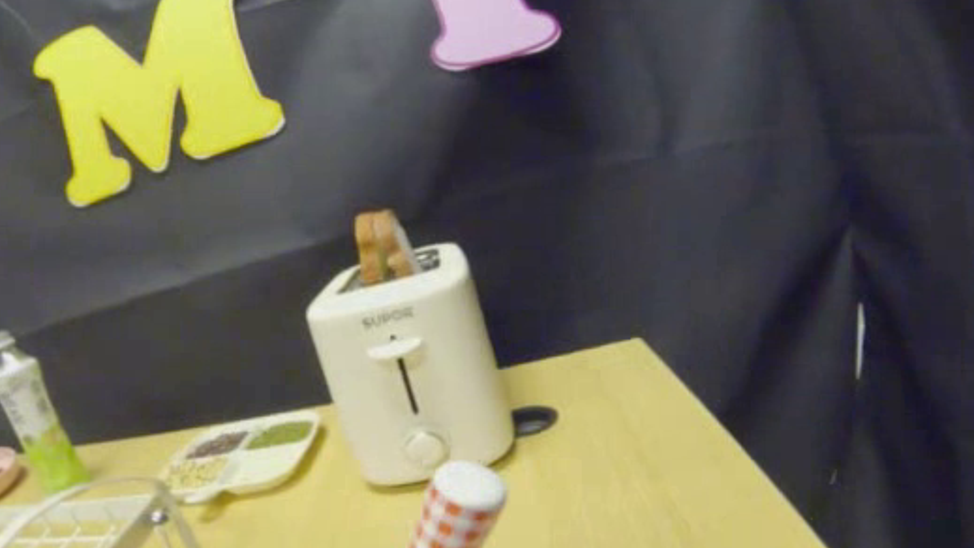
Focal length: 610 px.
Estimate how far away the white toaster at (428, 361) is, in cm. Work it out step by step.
True size ≈ 11.8 cm
Opposite edges: (329, 391), (488, 344)
Apparent size = √((488 - 329)² + (391 - 344)²) = 166 px
Depth = focal length × true size / apparent size = 610 × 11.8 / 166 = 43.4 cm
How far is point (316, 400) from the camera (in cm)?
76.9
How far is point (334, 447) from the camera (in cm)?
56.5
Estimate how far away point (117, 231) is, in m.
0.728
